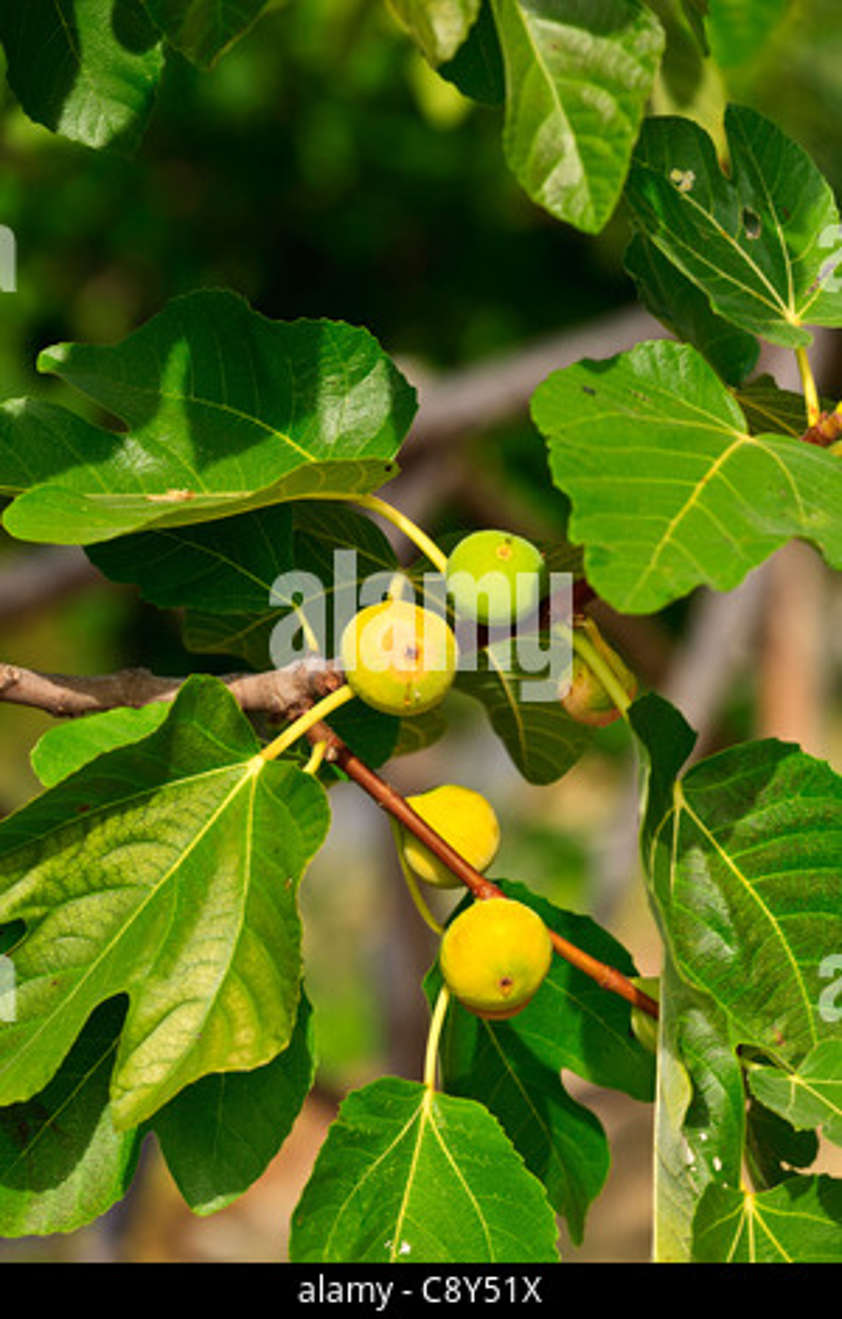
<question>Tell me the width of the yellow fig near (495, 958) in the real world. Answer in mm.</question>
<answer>43</answer>
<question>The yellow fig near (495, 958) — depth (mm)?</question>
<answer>859</answer>
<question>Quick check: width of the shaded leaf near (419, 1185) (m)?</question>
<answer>0.09</answer>
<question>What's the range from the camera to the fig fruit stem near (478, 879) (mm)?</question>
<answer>895</answer>
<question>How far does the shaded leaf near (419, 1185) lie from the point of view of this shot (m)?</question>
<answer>0.89</answer>
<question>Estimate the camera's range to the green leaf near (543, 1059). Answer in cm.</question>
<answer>97</answer>
